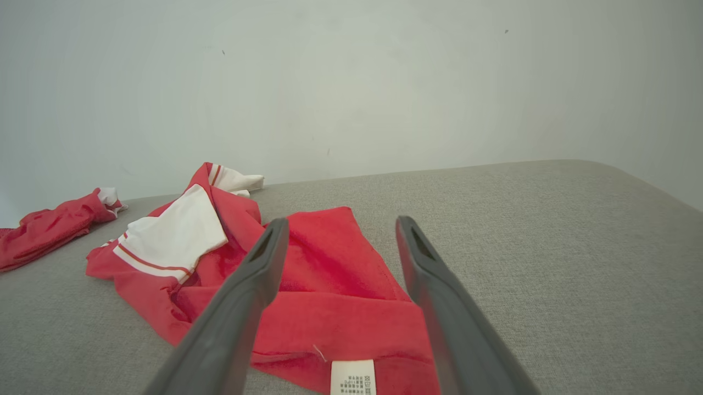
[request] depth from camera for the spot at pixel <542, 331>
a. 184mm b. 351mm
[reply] a
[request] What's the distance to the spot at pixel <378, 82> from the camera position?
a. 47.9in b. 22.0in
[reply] b
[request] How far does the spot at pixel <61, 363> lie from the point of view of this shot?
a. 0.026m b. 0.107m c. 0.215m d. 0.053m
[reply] c
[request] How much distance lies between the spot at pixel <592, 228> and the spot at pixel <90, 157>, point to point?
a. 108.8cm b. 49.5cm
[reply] a
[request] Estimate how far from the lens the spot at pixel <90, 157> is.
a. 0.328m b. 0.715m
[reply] b
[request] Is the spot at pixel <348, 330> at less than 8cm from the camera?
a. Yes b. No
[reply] b
